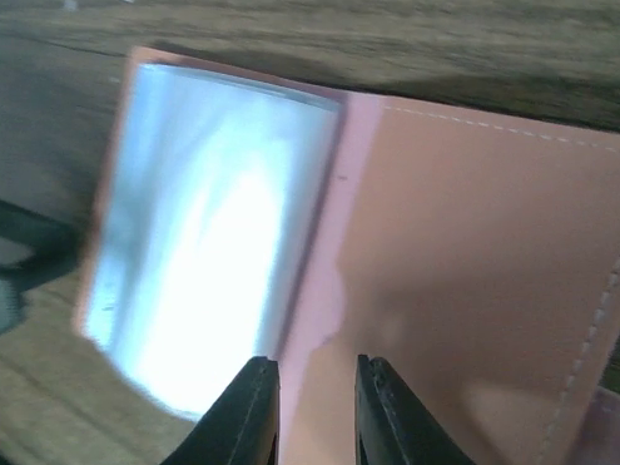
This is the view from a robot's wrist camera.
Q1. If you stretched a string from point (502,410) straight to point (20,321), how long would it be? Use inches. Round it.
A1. 5

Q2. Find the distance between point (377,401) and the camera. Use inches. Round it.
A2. 3

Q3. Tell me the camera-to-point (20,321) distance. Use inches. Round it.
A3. 5

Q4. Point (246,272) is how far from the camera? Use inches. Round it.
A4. 5

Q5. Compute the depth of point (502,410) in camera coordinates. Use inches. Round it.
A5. 4

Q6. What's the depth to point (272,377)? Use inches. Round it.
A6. 3

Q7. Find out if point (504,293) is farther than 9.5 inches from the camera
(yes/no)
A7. No.

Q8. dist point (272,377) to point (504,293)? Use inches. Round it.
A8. 2

